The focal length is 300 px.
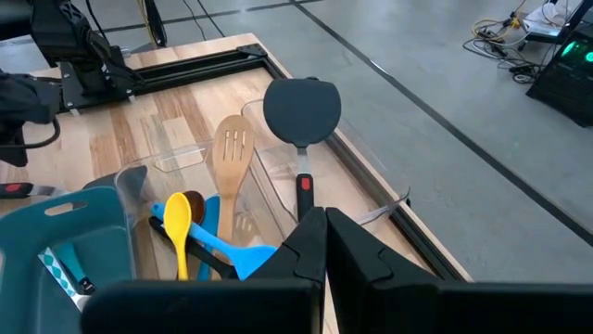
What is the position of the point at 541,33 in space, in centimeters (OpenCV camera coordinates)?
(222.3, -121.5, 270.0)

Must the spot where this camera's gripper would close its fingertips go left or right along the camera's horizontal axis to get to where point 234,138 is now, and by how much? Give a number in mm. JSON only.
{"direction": "left", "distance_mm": 95}

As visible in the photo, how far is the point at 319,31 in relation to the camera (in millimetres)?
2806

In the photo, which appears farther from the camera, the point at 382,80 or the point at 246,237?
the point at 382,80

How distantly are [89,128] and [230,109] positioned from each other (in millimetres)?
267

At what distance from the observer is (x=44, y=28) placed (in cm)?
49.0

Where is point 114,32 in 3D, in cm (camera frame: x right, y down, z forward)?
(-154.3, -114.4, 252.3)

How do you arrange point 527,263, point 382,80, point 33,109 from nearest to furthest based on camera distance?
point 33,109 < point 527,263 < point 382,80

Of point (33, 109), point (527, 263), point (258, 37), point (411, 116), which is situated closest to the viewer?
point (33, 109)

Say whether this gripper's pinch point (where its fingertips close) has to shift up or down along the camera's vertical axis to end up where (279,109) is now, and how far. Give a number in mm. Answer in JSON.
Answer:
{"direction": "up", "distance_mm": 113}

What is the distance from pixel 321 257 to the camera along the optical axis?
0.221 ft

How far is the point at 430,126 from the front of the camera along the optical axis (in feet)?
6.51

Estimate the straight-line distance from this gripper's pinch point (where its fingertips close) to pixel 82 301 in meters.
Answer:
0.34

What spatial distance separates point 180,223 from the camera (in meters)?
0.37

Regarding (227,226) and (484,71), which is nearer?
(227,226)

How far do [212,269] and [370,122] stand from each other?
1.76m

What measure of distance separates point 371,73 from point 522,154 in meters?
1.17

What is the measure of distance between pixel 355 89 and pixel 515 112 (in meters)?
1.18

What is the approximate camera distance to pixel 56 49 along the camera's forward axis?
512 millimetres

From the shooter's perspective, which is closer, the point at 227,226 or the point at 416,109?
the point at 227,226

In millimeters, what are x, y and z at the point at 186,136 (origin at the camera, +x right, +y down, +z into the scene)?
(-209, -59, 571)

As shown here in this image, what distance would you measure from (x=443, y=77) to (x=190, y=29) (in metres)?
2.22

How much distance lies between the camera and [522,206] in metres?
1.59

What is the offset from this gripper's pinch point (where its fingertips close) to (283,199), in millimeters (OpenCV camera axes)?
(-31, 34, 384)

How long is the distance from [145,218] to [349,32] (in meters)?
2.82

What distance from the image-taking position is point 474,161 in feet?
5.88

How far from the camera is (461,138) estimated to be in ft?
6.32
